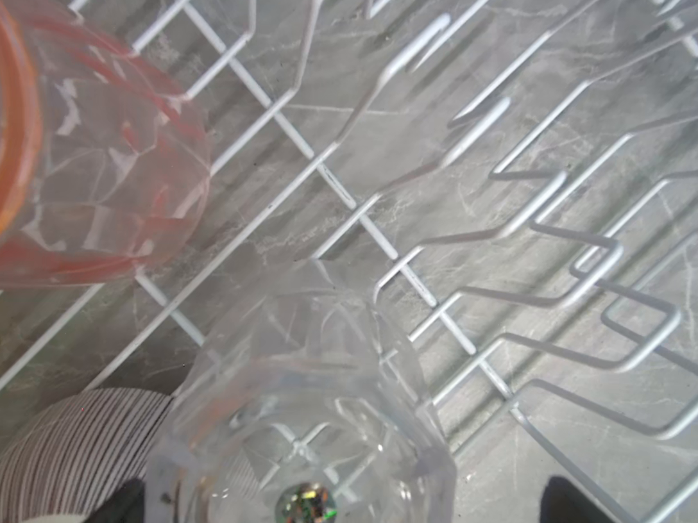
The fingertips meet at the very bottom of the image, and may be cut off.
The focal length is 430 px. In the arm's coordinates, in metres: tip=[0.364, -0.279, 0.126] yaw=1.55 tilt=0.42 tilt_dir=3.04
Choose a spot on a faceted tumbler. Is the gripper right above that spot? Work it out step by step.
Faceted tumbler: at (303, 480)
Going straight down, the gripper lands at: (343, 508)
Error right in the picture ~ -0.008 m
Error up in the picture ~ 0.007 m
Picture right, in the arm's axes = (cos(yaw), sin(yaw)) = (cos(1.55), sin(1.55)) = (0.021, 1.000)
Picture up, in the arm's axes = (-sin(yaw), cos(yaw)) = (-1.000, 0.021)
Move = error right * picture right + error up * picture up = -0.008 * (0.021, 1.000) + 0.007 * (-1.000, 0.021) = (-0.007, -0.008) m
Target = tip + move = (0.364, -0.279) + (-0.007, -0.008) = (0.357, -0.287) m
Length of the move = sqrt((-0.007)**2 + (-0.008)**2) = 0.011 m
Lined up (within 0.02 m)? 0.011 < 0.02, so yes
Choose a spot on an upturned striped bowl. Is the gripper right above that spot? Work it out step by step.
Upturned striped bowl: at (59, 461)
Going straight down, the gripper lands at: (343, 508)
Error right in the picture ~ -0.091 m
Error up in the picture ~ -0.014 m (as if seen from straight overhead; perspective puts the point's pixel above the landing spot)
Picture right, in the arm's axes = (cos(yaw), sin(yaw)) = (cos(1.55), sin(1.55)) = (0.021, 1.000)
Picture up, in the arm's axes = (-sin(yaw), cos(yaw)) = (-1.000, 0.021)
Move = error right * picture right + error up * picture up = -0.091 * (0.021, 1.000) + (-0.014) * (-1.000, 0.021) = (0.012, -0.091) m
Target = tip + move = (0.364, -0.279) + (0.012, -0.091) = (0.376, -0.370) m
Length of the move = sqrt(0.012**2 + (-0.091)**2) = 0.092 m
Lined up (within 0.02 m)? 0.092 >= 0.02, so no
